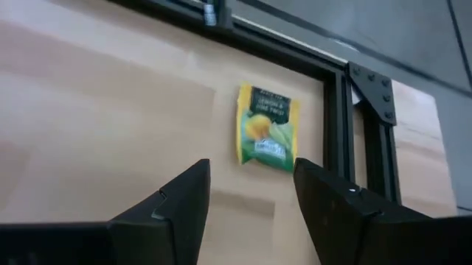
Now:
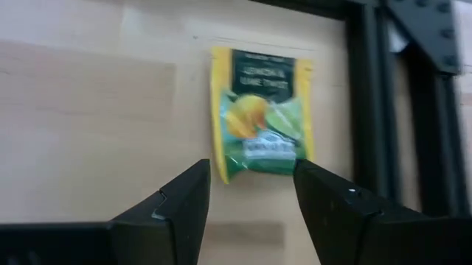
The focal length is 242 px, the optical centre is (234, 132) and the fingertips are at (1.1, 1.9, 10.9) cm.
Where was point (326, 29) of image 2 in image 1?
[311, 85]
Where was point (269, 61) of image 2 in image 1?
[274, 97]
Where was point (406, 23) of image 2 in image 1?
[361, 88]
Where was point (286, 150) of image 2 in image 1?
[280, 152]
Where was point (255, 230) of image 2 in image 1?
[254, 203]
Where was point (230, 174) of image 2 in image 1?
[244, 160]
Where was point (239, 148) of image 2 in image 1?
[251, 145]
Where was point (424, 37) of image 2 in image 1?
[372, 98]
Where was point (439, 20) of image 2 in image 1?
[382, 90]
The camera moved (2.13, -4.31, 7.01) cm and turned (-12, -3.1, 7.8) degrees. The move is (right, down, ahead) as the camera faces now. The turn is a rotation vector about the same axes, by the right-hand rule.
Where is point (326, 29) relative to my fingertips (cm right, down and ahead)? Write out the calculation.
Match in image 1: (311, 85)
Lens distortion: small
Corrected for the turn = (311, 85) rotated by (12, 3.1, -7.8) degrees = (320, 16)
Parallax in y = 16 - 29 = -13 px
Pixels from centre = 16 - 132 = -116 px
Depth = (focal length × move down - pixels from centre × move ahead) / parallax = (242 × (-4.31) - (-116) × 7.01) / (-13) = (-1043.02 - (-813.16)) / (-13) = -229.86 / (-13) = 17.7 cm
Right of the camera = (x - centre x) × depth / focal length = (326 - 234) × 17.7 / 242 = 6.7 cm
Down from the camera = (y - centre y) × depth / focal length = (29 - 132) × 17.7 / 242 = -7.5 cm
Offset = (right, down, depth) - fingertips = (6.7, -7.5, 17.7) - (1.1, 1.9, 10.9) = (5.6, -9.4, 6.8) cm
If I closed now, would that point be between the fingertips? no
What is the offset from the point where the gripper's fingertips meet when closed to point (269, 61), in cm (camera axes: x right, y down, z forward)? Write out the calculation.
Match in image 1: (274, 97)
Lens distortion: small
Corrected for the turn = (274, 97) rotated by (12, 3.1, -7.8) degrees = (281, 36)
Parallax in y = 36 - 61 = -25 px
Pixels from centre = 36 - 132 = -96 px
Depth = (focal length × move down - pixels from centre × move ahead) / parallax = (242 × (-4.31) - (-96) × 7.01) / (-25) = (-1043.02 - (-672.96)) / (-25) = -370.06 / (-25) = 14.8 cm
Right of the camera = (x - centre x) × depth / focal length = (269 - 234) × 14.8 / 242 = 2.1 cm
Down from the camera = (y - centre y) × depth / focal length = (61 - 132) × 14.8 / 242 = -4.3 cm
Offset = (right, down, depth) - fingertips = (2.1, -4.3, 14.8) - (1.1, 1.9, 10.9) = (1.0, -6.2, 3.9) cm
If I closed now, would that point be between the fingertips? no
